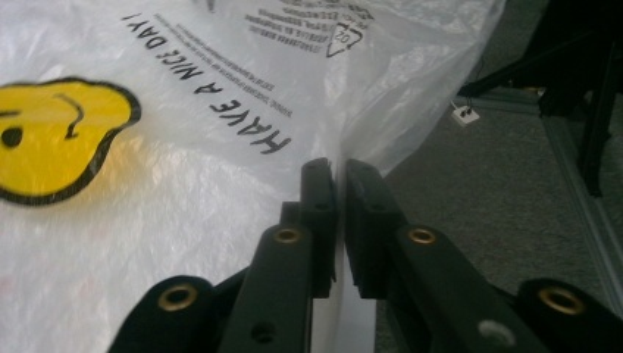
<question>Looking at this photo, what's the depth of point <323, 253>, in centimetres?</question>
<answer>8.3 centimetres</answer>
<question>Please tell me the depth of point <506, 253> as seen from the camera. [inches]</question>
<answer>32.6 inches</answer>
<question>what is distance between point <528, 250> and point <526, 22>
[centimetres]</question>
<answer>117.4 centimetres</answer>
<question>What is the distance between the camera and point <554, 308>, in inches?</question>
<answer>2.3 inches</answer>
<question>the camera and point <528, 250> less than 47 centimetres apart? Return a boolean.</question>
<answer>False</answer>
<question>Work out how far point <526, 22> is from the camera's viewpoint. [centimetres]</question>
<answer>145.4 centimetres</answer>
